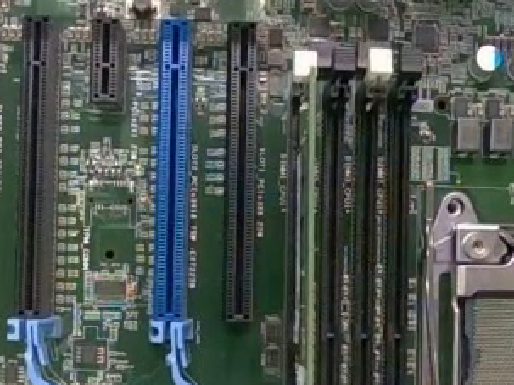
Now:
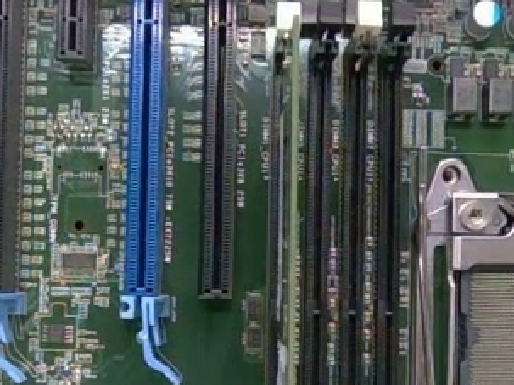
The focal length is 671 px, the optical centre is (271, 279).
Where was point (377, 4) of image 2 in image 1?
[387, 52]
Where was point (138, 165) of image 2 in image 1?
[165, 198]
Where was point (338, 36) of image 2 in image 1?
[351, 81]
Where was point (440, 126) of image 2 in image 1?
[445, 161]
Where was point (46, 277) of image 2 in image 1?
[79, 302]
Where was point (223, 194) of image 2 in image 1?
[244, 225]
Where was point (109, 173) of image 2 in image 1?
[137, 206]
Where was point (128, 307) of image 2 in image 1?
[157, 332]
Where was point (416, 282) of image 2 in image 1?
[423, 307]
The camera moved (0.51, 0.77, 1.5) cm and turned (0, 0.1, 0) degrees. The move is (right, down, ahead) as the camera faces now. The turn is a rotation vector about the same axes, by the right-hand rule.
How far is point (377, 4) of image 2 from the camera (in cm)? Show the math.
In image 1: (387, 52)
Lens distortion: small
Corrected for the turn = (387, 52) rotated by (0, -0.1, 0) degrees = (386, 52)
Shift in y = 52 - 4 = 48 px
Pixels from centre = 52 - 279 = -227 px
Depth = (focal length · move down - pixels from centre · move ahead) / shift = (671 · 0.77 - (-227) · 1.5) / 48 = (516.67 - (-340.5)) / 48 = 857.17 / 48 = 17.9 cm
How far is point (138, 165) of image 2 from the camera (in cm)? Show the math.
In image 1: (165, 198)
Lens distortion: small
Corrected for the turn = (165, 198) rotated by (0, -0.1, 0) degrees = (164, 198)
Shift in y = 198 - 165 = 33 px
Pixels from centre = 198 - 279 = -81 px
Depth = (focal length · move down - pixels from centre · move ahead) / shift = (671 · 0.77 - (-81) · 1.5) / 33 = (516.67 - (-121.5)) / 33 = 638.17 / 33 = 19.3 cm
